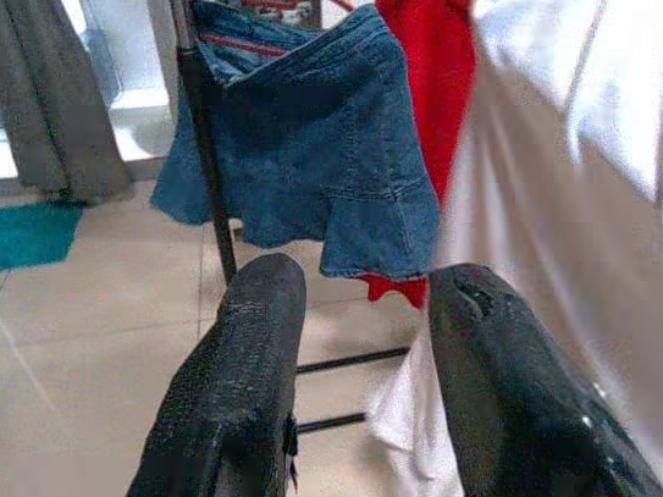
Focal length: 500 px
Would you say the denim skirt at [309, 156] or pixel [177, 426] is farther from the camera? the denim skirt at [309, 156]
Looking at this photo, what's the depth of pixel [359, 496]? 86.7 centimeters
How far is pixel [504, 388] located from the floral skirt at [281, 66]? I don't see a floral skirt.
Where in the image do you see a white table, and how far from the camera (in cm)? The camera can't see the white table from here.
